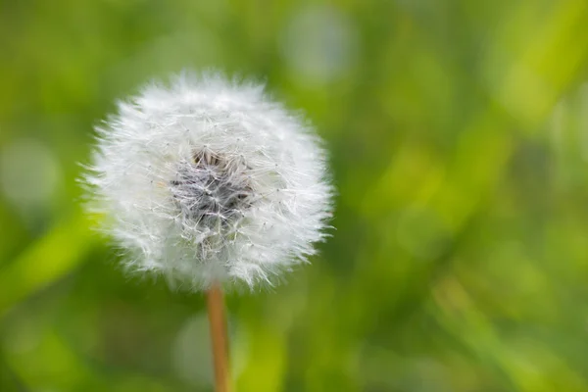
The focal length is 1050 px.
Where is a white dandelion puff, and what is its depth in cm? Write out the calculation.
Pixel: (211, 183)
Edge pixels: (93, 154), (330, 213)
Apparent size = √((330 − 93)² + (213 − 154)²) = 244 px
Physical size ≈ 4.4 cm
Depth = focal length × physical size ÷ apparent size = 1050 × 4.4 ÷ 244 = 18.9 cm
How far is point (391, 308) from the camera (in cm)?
24.9
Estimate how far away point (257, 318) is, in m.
0.241
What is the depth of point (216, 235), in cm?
18.3
